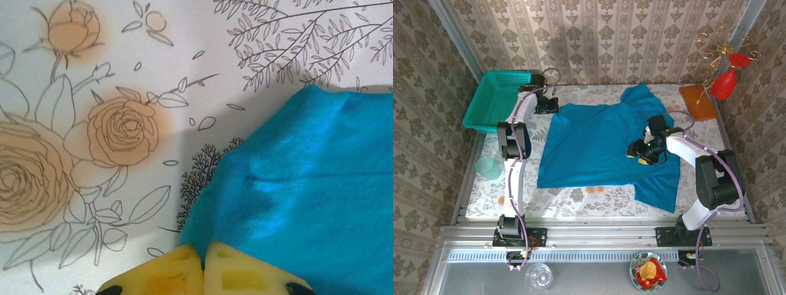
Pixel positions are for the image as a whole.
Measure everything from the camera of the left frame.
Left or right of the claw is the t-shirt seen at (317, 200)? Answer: right
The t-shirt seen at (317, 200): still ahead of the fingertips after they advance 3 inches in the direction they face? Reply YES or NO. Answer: NO
